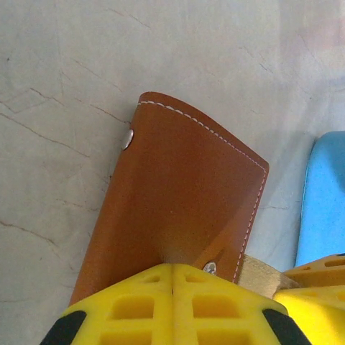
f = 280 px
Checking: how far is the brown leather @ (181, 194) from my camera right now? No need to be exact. about 4 inches
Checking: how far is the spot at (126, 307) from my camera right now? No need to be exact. about 3 inches
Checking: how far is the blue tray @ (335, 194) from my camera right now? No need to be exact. about 8 inches
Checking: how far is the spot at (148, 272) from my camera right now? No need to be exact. about 3 inches
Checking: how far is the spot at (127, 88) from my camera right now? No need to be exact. about 4 inches
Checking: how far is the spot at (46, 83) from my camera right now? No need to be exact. about 3 inches
